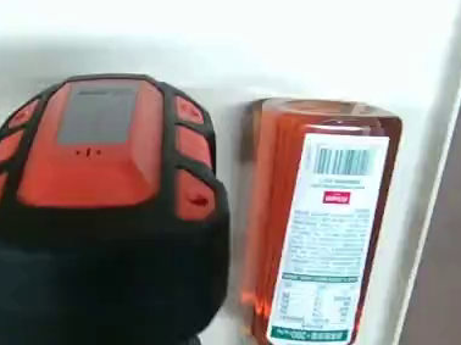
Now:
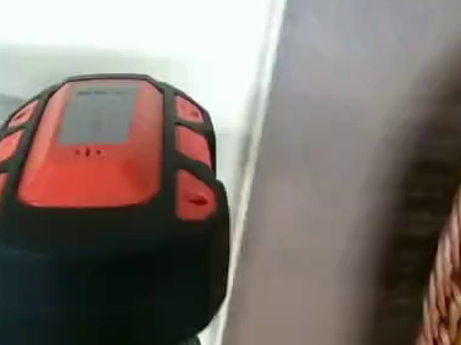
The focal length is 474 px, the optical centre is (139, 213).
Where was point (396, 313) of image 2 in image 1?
out of view
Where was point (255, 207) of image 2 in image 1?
[442, 191]
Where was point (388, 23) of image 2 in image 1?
out of view
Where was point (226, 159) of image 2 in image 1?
[415, 143]
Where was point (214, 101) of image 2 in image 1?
[406, 84]
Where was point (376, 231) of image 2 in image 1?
out of view
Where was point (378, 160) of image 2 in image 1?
out of view
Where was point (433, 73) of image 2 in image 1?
out of view
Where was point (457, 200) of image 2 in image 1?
out of view
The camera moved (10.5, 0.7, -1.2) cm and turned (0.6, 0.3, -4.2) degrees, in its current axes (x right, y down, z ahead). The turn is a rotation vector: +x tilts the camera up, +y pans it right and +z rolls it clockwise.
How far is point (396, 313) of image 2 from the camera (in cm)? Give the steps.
Same point in image 1: out of view, so can't triangulate
Depth ~ 30.2 cm
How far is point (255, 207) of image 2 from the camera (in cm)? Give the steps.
Same point in image 1: (442, 191)
Lens distortion: small
With the camera's turn undone = (442, 191) rotated by (-0.6, -0.3, 4.2) degrees = (439, 218)
Disparity in x = 439 - 255 = 184 px
Pixels from centre = 439 - 139 = 300 px
Depth = (focal length * move right - pixels from centre * move ahead) / disparity = (474 * 10.5 - 300 * (-1.2)) / 184 = (4977 - (-360)) / 184 = 5337 / 184 = 29.0 cm
